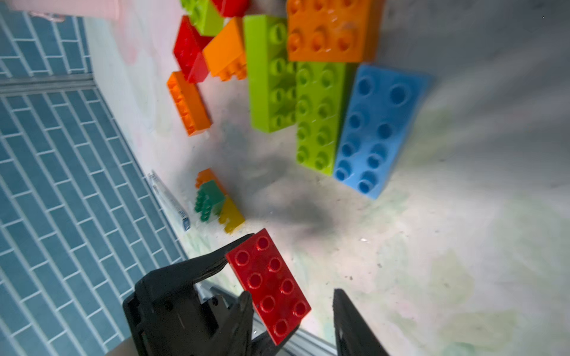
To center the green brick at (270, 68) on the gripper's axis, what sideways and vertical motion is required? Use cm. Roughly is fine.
Left: 1 cm, then up: 9 cm
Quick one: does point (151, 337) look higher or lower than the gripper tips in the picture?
Lower
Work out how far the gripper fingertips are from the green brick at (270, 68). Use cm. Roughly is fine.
13 cm
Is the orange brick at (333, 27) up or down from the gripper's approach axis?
Up
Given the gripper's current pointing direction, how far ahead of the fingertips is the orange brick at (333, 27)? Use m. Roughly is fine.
0.06 m
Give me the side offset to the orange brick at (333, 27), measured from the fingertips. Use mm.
Right: 22 mm
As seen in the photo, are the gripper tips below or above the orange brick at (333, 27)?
Below
